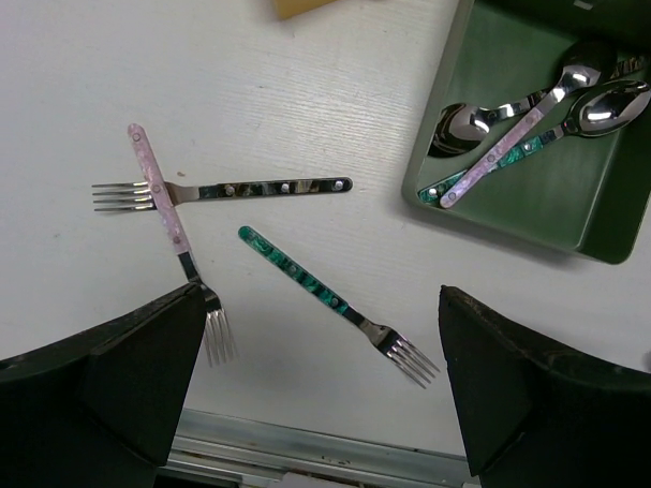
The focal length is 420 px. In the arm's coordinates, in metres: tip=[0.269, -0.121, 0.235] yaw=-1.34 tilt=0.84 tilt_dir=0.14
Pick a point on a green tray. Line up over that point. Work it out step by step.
Green tray: pixel (575, 197)
Spot straight below the gripper: (306, 252)
Error right in the picture ≈ 0.246 m
Error up in the picture ≈ 0.049 m
Picture right, in the arm's axes = (cos(yaw), sin(yaw)) = (cos(-1.34), sin(-1.34)) = (0.229, -0.973)
Picture up, in the arm's axes = (-sin(yaw), cos(yaw)) = (0.973, 0.229)
Move = error right × picture right + error up × picture up = 0.246 × (0.229, -0.973) + 0.049 × (0.973, 0.229) = (0.104, -0.228) m
New position = tip + move = (0.269, -0.121) + (0.104, -0.228) = (0.373, -0.349) m
Distance to move = √(0.104² + (-0.228)²) = 0.251 m
Lined up before moving (within 0.02 m)? 0.251 ≥ 0.02, so no
